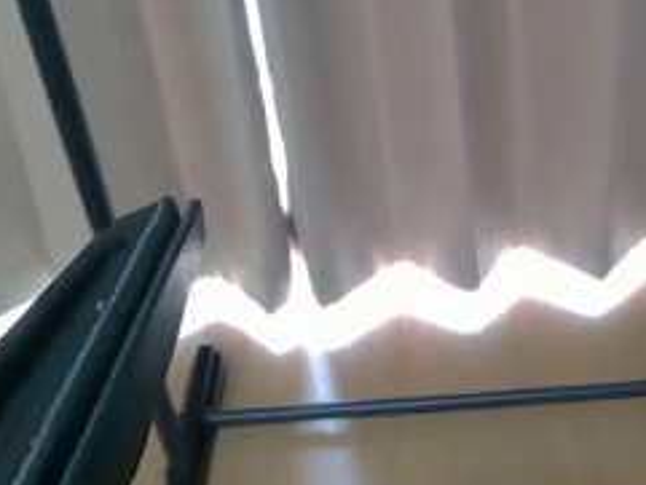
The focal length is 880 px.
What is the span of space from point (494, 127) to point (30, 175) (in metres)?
0.558

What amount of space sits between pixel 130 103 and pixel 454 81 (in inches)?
14.64

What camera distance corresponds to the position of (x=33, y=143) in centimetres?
106.6

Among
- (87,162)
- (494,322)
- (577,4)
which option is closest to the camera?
(87,162)

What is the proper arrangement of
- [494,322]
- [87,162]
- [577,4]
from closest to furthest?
[87,162]
[577,4]
[494,322]

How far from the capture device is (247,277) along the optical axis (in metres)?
1.148

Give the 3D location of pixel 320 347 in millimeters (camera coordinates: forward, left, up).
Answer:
(1134, 1, -133)

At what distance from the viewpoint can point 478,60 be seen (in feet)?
3.195

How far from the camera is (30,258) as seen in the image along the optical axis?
119.0 cm

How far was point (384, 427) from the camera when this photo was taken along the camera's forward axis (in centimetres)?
100.4

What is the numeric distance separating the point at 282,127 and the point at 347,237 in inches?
6.83

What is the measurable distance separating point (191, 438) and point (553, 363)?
435 millimetres

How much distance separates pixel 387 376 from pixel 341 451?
0.413 feet

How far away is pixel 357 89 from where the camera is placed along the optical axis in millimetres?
1016

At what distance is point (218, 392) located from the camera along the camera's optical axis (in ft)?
3.513

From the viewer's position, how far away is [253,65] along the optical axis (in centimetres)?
98.6

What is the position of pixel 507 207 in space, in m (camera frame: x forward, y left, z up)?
(1.097, -0.237, 0.046)

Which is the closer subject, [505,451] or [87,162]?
[87,162]

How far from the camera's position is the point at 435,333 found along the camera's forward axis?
1.123 metres

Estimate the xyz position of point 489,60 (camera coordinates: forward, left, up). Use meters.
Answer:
(0.979, -0.189, 0.208)

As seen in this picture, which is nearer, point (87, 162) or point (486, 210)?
point (87, 162)

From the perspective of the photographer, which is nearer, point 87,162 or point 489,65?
point 87,162

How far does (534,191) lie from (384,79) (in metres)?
0.242
